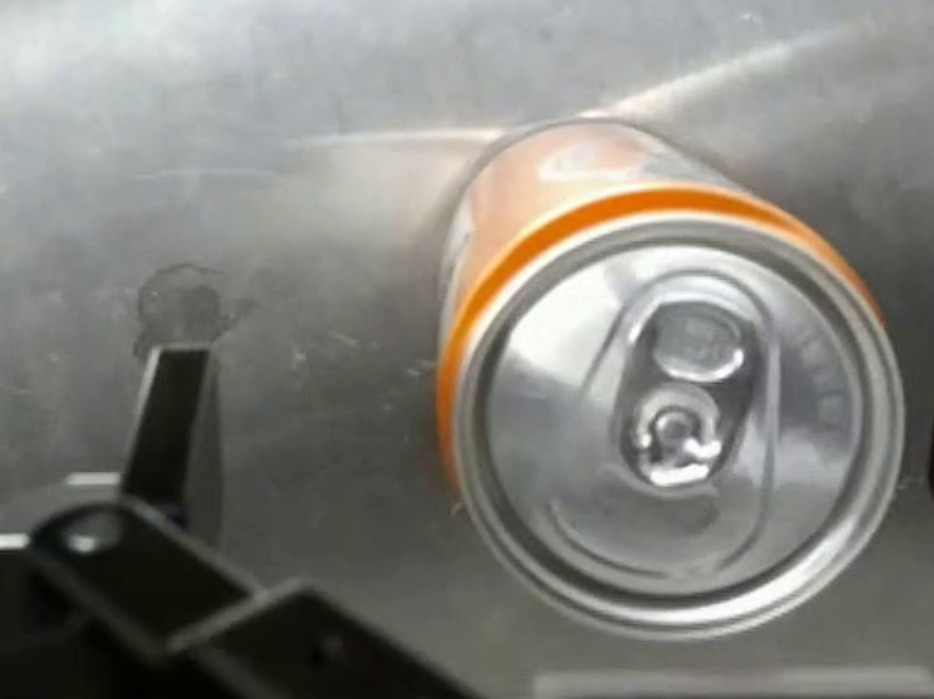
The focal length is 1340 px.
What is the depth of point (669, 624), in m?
0.169
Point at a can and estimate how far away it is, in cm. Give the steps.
Pixel: (667, 366)
Opposite edges: (438, 377), (898, 377)
Apparent size = 898 - 438 = 460 px
True size ≈ 5.5 cm
Depth = focal length × true size / apparent size = 1340 × 5.5 / 460 = 16.0 cm
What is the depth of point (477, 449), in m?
0.166
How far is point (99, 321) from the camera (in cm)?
27.2
